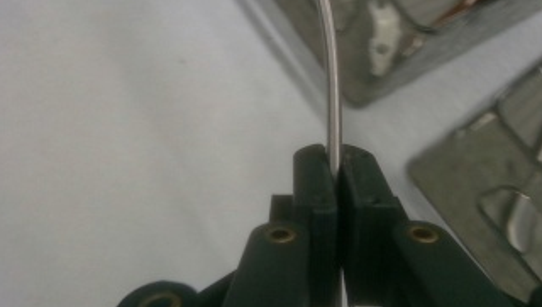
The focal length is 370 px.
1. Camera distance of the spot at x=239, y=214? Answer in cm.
Approximately 19 cm.
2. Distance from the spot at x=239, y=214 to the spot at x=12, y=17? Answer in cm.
16 cm
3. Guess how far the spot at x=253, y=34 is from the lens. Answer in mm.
Close to 231 mm.
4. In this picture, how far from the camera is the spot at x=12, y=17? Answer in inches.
About 8 in.
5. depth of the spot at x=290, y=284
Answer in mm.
Estimated at 57 mm.
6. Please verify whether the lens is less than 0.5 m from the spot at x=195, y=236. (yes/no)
Yes.
